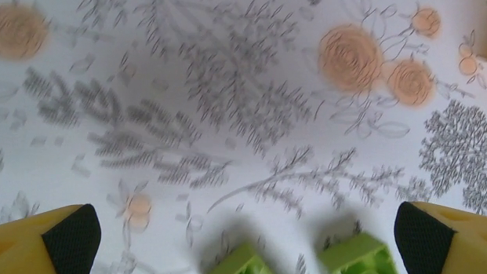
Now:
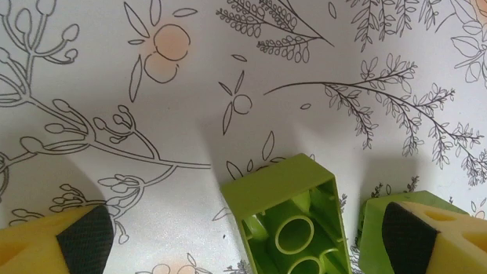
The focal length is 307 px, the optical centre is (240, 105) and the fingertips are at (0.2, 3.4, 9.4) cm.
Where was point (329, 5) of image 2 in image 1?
[226, 141]
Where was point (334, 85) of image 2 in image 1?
[254, 186]
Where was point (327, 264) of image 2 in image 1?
out of view
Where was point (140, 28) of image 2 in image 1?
[119, 206]
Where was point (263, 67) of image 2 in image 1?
[200, 194]
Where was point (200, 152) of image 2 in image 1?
[180, 263]
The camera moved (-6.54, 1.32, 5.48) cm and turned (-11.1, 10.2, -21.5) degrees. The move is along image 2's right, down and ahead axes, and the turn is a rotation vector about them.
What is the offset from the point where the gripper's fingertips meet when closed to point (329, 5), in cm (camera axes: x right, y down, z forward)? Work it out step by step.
Same point in image 1: (226, 141)
Lens distortion: small
Corrected for the turn = (226, 141) rotated by (11.1, -10.2, 21.5) degrees = (170, 64)
Disparity in x = 170 − 329 = -159 px
Pixels from centre = 170 − 240 = -70 px
Depth = (focal length × move right − pixels from centre × move ahead) / disparity = (307 × (-6.54) − (-70) × 5.48) / (-159) = (-2007.78 − (-383.6)) / (-159) = -1624.18 / (-159) = 10.2 cm
Right of the camera = (x − centre x) × depth / focal length = (329 − 240) × 10.2 / 307 = 3.0 cm
Down from the camera = (y − centre y) × depth / focal length = (5 − 105) × 10.2 / 307 = -3.3 cm
Offset = (right, down, depth) − fingertips = (3.0, -3.3, 10.2) − (0.2, 3.4, 9.4) = (2.8, -6.7, 0.8) cm
Between the fingers? no
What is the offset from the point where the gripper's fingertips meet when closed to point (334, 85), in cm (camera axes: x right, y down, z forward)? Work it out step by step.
Same point in image 1: (254, 186)
Lens distortion: small
Corrected for the turn = (254, 186) rotated by (11.1, -10.2, 21.5) degrees = (181, 116)
Disparity in x = 181 − 334 = -153 px
Pixels from centre = 181 − 240 = -59 px
Depth = (focal length × move right − pixels from centre × move ahead) / disparity = (307 × (-6.54) − (-59) × 5.48) / (-153) = (-2007.78 − (-323.32)) / (-153) = -1684.46 / (-153) = 11.0 cm
Right of the camera = (x − centre x) × depth / focal length = (334 − 240) × 11.0 / 307 = 3.4 cm
Down from the camera = (y − centre y) × depth / focal length = (85 − 105) × 11.0 / 307 = -0.7 cm
Offset = (right, down, depth) − fingertips = (3.4, -0.7, 11.0) − (0.2, 3.4, 9.4) = (3.2, -4.1, 1.6) cm
Between the fingers? no
